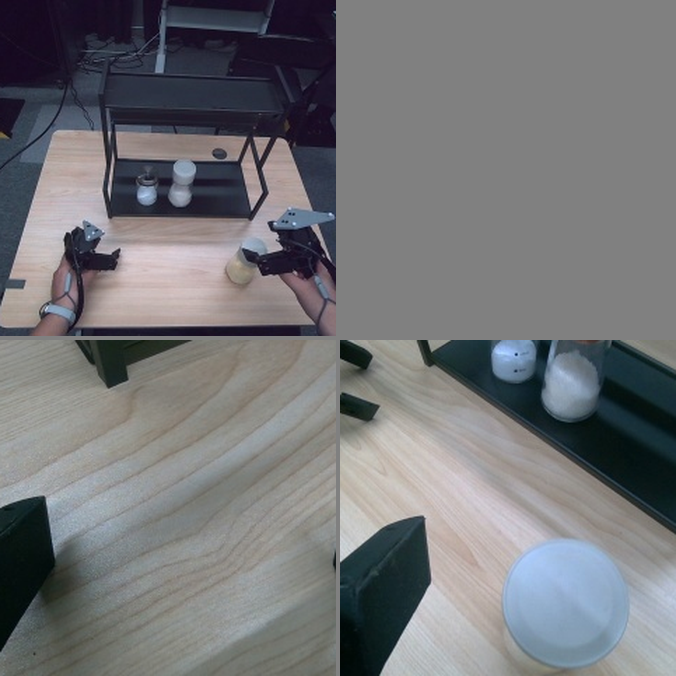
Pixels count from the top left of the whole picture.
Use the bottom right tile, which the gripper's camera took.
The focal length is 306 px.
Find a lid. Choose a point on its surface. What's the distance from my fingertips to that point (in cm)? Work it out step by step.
Where the fingertips would meet: at (552, 525), depth ≈ 11.2 cm
Lid: at (566, 601), depth ≈ 13.9 cm
Ahead = object depth - fingertip depth = 13.9 - 11.2 = 2.7 cm
Right of the fingertips ≈ 0.8 cm
Down from the fingertips ≈ 3.6 cm
Distance = √(ahead² + right² + down²) = √(2.7² + 0.8² + 3.6²) = 4.6 cm
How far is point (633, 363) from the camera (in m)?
0.42
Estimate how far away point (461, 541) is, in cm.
30.1
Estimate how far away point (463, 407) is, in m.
0.38
